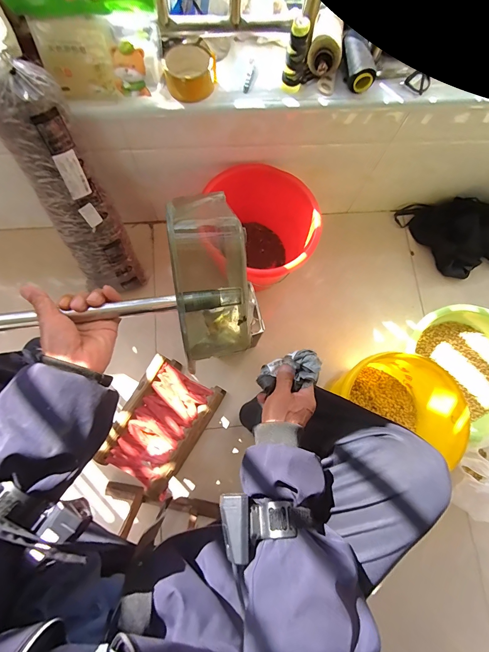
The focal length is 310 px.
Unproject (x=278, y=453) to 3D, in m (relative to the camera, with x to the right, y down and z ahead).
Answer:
(0.041, 0.152, 0.375)

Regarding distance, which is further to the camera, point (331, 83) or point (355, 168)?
point (355, 168)

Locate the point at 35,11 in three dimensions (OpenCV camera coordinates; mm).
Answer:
(-333, -503, 500)

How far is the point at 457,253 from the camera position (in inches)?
35.16

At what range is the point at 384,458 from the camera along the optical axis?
384mm

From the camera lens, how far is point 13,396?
0.312 meters

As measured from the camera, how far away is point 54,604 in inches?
13.59

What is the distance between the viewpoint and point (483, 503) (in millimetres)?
640

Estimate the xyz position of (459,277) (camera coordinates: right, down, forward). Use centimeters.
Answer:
(63.6, -14.4, 92.6)

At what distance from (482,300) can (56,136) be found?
113.1cm

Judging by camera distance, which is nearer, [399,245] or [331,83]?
[331,83]

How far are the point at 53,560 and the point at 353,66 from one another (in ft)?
2.800

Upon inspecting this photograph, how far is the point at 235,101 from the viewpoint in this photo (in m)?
0.606

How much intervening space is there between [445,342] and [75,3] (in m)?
1.049

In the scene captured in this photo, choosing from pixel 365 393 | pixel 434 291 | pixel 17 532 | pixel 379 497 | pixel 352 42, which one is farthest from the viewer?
pixel 434 291

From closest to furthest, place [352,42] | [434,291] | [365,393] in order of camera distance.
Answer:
[352,42] < [365,393] < [434,291]

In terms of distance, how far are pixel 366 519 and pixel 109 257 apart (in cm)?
72.4

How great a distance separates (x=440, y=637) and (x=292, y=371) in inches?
35.48

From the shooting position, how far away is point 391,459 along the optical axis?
0.379 meters

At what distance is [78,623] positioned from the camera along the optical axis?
333mm

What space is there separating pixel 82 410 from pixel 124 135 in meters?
0.580

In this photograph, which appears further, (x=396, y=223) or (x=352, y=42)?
(x=396, y=223)

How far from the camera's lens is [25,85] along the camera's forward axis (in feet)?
1.558
